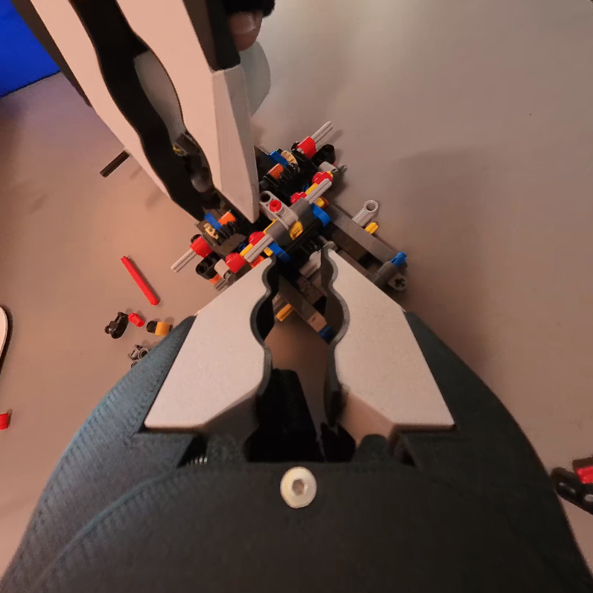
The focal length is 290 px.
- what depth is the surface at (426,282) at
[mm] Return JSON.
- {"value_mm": 142}
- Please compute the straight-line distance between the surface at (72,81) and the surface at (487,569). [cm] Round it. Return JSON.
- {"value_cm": 20}
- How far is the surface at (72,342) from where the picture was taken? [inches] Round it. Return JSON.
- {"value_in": 8}
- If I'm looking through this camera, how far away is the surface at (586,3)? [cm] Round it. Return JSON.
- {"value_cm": 15}
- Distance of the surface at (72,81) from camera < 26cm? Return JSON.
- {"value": true}
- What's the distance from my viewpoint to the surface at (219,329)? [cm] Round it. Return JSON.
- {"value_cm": 9}
